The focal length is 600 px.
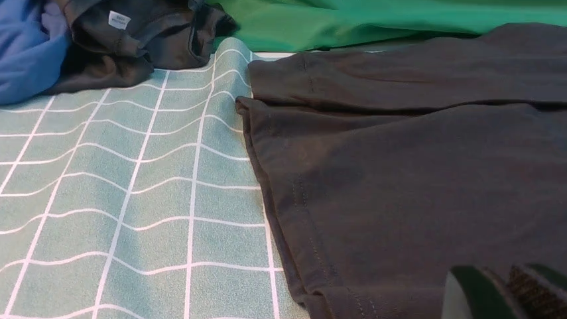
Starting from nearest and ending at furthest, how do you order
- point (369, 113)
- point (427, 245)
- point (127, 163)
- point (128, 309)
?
point (128, 309) → point (427, 245) → point (127, 163) → point (369, 113)

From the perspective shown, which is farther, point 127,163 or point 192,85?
point 192,85

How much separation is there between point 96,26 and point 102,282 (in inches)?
10.52

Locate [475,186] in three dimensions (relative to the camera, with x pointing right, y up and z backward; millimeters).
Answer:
(131, -19, -415)

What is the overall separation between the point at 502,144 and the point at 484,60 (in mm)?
161

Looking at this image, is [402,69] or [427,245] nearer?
[427,245]

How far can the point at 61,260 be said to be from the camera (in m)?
0.35

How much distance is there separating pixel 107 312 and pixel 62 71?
11.29 inches

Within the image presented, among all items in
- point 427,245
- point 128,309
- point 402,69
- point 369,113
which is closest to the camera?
point 128,309

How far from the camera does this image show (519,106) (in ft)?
1.62

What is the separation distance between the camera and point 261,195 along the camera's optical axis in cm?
40.4

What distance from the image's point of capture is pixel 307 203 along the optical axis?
395mm

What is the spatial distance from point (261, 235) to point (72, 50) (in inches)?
10.88

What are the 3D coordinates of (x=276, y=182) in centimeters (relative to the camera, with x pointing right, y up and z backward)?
(-0.5, -1.6, -41.4)

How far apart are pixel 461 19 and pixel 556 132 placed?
0.654 ft

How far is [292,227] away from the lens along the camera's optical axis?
0.37 metres

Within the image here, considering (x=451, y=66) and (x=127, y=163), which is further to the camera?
(x=451, y=66)

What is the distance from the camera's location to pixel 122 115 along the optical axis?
0.49 m

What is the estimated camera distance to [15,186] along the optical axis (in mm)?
409

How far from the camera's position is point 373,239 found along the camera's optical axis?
0.37 metres

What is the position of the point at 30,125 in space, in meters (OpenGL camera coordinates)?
(-0.204, 0.027, -0.480)

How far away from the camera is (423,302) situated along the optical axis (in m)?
0.32
